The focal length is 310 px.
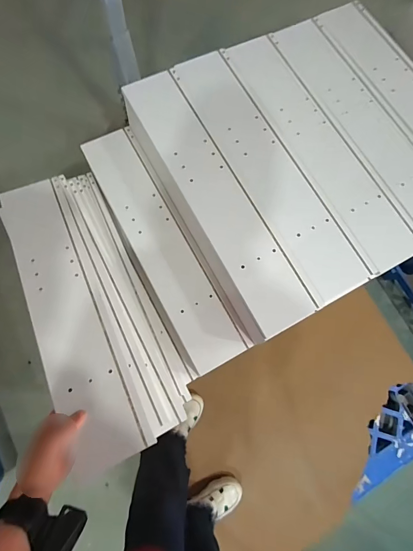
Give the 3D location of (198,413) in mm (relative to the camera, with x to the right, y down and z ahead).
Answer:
(-26, 434, 969)

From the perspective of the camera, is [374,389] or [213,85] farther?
[374,389]

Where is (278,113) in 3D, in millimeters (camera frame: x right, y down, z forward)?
(145, -325, 619)

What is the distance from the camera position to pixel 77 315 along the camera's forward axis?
1.722 ft

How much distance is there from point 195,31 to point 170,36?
13.3cm

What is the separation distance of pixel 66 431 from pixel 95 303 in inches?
7.82

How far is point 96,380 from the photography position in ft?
1.58

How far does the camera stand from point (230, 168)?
58.0 centimetres

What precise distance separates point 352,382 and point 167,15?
6.271ft

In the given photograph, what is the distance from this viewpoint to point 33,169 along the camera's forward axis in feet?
4.40

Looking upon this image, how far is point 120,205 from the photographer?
649 millimetres

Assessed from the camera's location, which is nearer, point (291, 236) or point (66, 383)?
point (66, 383)

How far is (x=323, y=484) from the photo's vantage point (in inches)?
38.35

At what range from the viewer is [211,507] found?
0.88 meters

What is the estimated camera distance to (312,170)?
590 millimetres

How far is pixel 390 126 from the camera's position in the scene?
61.8 cm

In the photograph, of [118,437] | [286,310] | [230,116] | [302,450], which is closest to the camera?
[118,437]

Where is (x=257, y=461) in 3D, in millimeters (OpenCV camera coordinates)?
(164, 598, 991)

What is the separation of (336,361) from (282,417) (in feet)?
0.90

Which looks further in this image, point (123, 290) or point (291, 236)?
point (123, 290)

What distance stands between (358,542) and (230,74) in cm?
157.2

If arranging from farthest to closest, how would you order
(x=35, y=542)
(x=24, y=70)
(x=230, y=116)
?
(x=24, y=70) → (x=230, y=116) → (x=35, y=542)

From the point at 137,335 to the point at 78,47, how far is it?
62.47 inches
